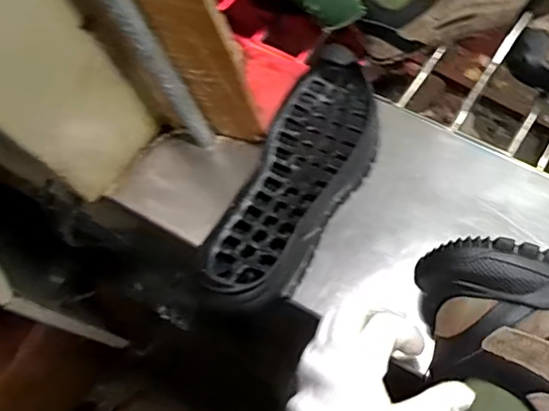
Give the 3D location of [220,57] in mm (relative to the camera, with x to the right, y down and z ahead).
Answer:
(-40, -126, 490)

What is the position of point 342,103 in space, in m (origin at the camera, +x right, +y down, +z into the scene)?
(0.076, -0.110, 0.596)

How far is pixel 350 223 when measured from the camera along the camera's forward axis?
1.791 feet

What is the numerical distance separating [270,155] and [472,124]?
426 mm

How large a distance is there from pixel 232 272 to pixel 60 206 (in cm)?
38.2

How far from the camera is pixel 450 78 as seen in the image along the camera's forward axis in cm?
86.7

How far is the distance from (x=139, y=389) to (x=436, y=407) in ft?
3.041

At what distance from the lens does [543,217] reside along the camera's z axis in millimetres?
493

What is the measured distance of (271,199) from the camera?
55.1 centimetres

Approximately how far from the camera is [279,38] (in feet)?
3.272

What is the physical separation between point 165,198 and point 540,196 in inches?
15.21

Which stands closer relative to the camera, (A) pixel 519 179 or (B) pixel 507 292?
(B) pixel 507 292

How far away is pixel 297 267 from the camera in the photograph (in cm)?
51.7

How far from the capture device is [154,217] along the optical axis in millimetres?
618

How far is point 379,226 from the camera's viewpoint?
0.536m

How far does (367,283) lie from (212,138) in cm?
23.0

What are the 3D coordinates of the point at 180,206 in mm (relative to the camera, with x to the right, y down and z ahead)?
(-92, 0, 630)

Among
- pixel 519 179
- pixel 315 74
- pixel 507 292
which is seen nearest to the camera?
pixel 507 292

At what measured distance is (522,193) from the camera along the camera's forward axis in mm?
513

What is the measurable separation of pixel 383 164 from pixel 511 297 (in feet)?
0.724

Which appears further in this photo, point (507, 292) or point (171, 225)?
point (171, 225)

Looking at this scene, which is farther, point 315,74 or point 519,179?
point 315,74

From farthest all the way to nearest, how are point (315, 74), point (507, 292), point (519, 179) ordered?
point (315, 74)
point (519, 179)
point (507, 292)
